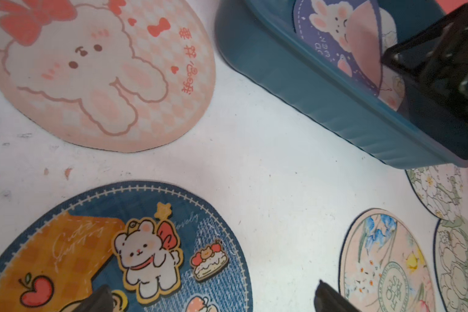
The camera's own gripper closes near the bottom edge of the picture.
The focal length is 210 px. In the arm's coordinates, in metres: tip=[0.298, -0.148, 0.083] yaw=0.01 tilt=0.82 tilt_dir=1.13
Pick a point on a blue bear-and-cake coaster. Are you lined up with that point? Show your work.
Blue bear-and-cake coaster: pixel (139, 253)
Where the gripper would land if it went straight down: (172, 273)
Offset right in the picture ≈ -0.026 m
Offset up in the picture ≈ 0.014 m
Picture right, in the arm's axes = (cos(yaw), sin(yaw)) = (cos(0.01), sin(0.01)) = (1.000, 0.010)
Picture up, in the arm's axes = (-sin(yaw), cos(yaw)) = (-0.010, 1.000)
Move = offset right × picture right + offset up × picture up = -0.026 × (1.000, 0.010) + 0.014 × (-0.010, 1.000) = (-0.026, 0.014) m
New position = tip + move = (0.298, -0.148) + (-0.026, 0.014) = (0.272, -0.134) m
Length of the move = √((-0.026)² + 0.014²) = 0.030 m
Lined up (within 0.02 m)? 0.030 ≥ 0.02, so no
